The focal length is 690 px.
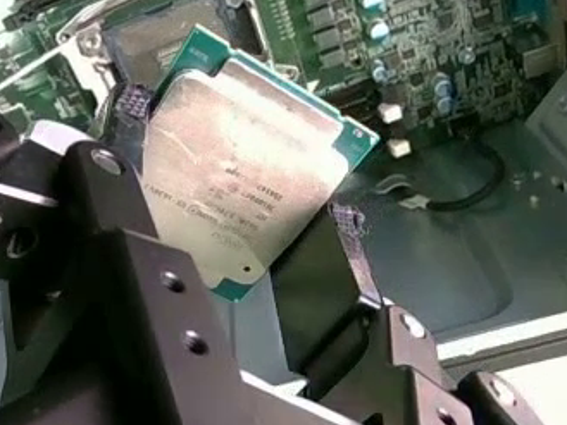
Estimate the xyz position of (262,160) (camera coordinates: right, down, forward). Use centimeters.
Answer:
(-0.5, -1.1, 14.6)

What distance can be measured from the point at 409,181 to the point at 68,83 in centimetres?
17.7

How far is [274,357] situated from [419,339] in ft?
0.515

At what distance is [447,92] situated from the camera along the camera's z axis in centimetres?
35.1

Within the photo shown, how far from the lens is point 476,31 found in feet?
1.128

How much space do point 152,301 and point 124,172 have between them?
3.8 centimetres

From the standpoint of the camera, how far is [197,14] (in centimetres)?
32.1

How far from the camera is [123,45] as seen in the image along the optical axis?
0.323 m

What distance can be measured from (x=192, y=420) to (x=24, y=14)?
28.9 centimetres

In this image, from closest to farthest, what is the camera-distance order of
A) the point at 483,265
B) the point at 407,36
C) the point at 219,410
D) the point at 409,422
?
1. the point at 219,410
2. the point at 409,422
3. the point at 483,265
4. the point at 407,36

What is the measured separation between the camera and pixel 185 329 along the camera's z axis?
0.082m

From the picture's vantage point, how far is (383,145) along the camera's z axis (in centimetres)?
36.4

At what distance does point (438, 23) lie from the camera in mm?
339

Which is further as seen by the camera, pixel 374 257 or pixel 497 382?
pixel 374 257

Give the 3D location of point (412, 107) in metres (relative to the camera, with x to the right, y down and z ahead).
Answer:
(0.063, -0.052, 0.360)

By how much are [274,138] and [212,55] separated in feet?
0.070

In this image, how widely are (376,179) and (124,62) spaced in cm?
14.2

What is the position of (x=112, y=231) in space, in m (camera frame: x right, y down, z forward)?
(-0.023, 0.003, 0.092)

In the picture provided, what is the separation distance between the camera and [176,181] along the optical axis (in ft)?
0.478

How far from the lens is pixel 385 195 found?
0.359 meters

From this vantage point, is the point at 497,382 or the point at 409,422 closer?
the point at 409,422

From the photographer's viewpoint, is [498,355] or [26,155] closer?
[26,155]

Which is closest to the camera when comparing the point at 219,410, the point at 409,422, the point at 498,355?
the point at 219,410
